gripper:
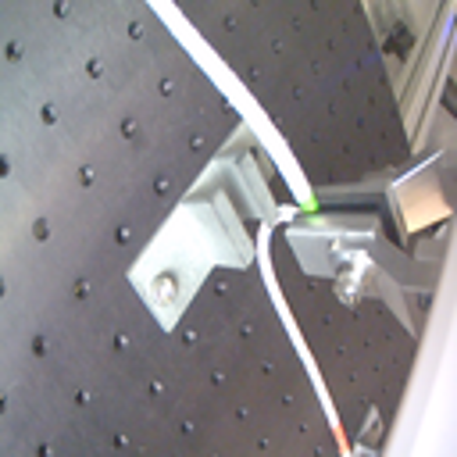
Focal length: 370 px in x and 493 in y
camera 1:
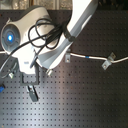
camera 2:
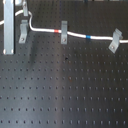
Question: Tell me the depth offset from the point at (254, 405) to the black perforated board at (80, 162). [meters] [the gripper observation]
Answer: Approx. -0.056 m.

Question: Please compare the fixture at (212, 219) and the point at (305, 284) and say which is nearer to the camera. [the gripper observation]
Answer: The fixture at (212, 219).

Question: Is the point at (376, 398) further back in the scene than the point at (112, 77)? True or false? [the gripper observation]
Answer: True.

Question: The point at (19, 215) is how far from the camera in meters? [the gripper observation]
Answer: Approx. 0.129 m.

